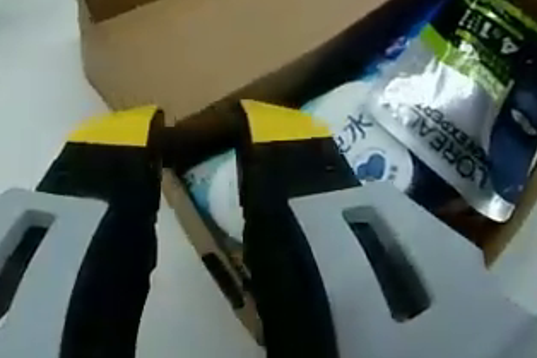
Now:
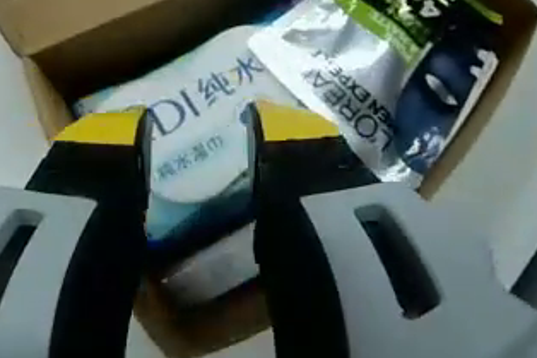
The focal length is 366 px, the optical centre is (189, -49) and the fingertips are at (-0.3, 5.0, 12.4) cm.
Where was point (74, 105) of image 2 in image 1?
[185, 175]
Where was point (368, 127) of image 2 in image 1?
[467, 167]
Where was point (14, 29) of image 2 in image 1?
[117, 99]
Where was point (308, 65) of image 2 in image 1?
[414, 116]
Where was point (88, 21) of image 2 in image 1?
[194, 89]
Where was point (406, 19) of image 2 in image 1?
[490, 59]
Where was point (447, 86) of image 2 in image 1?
[528, 118]
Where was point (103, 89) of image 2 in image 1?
[213, 158]
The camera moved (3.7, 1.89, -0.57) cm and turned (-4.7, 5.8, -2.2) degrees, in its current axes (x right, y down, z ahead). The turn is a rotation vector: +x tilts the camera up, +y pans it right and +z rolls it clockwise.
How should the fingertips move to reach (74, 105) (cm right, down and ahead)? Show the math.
Match in image 1: (185, 175)
Lens distortion: too large to triangulate
Depth by eye ≈ 17.9 cm
Right of the camera ≈ -6.3 cm
Down from the camera ≈ 8.4 cm
From the fingertips = (right, down, depth) - fingertips = (-6.3, 8.4, 17.9) - (-0.3, 5.0, 12.4) = (-6.0, 3.4, 5.5) cm
Would closing now pinch that exact spot? no
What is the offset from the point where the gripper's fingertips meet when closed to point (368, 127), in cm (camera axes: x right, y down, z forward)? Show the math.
Match in image 1: (467, 167)
Lens distortion: too large to triangulate
Depth by eye ≈ 14.6 cm
Right of the camera ≈ 8.6 cm
Down from the camera ≈ 8.5 cm
From the fingertips = (right, down, depth) - fingertips = (8.6, 8.5, 14.6) - (-0.3, 5.0, 12.4) = (8.9, 3.5, 2.2) cm
Would closing now pinch that exact spot? no
